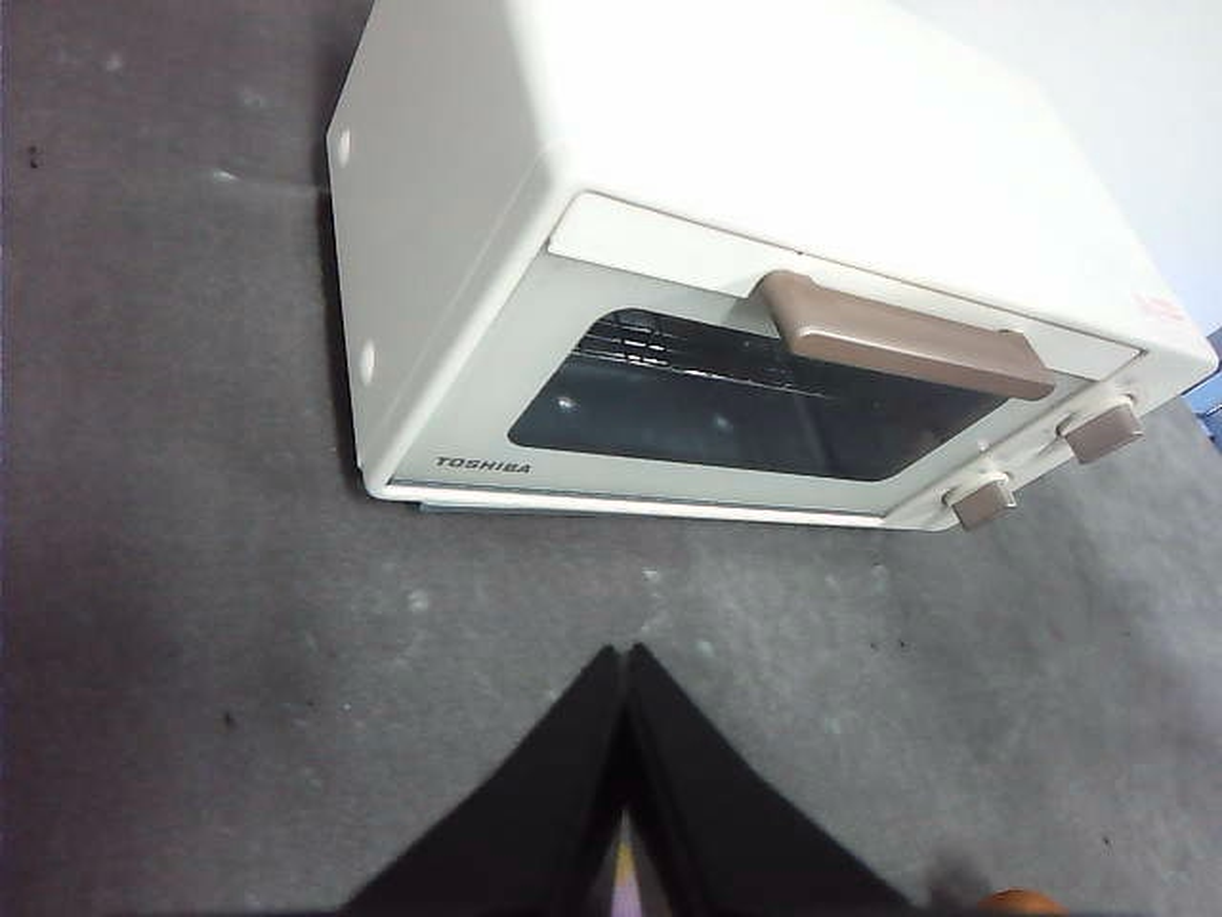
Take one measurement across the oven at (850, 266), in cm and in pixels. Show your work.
Actual size ≈ 38.5 cm
Opposite edges: (338, 266), (1154, 266)
Size in the image = 1154 - 338 = 816 px
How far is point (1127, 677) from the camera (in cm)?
60.9
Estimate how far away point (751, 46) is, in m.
0.317
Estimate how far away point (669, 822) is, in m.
0.077
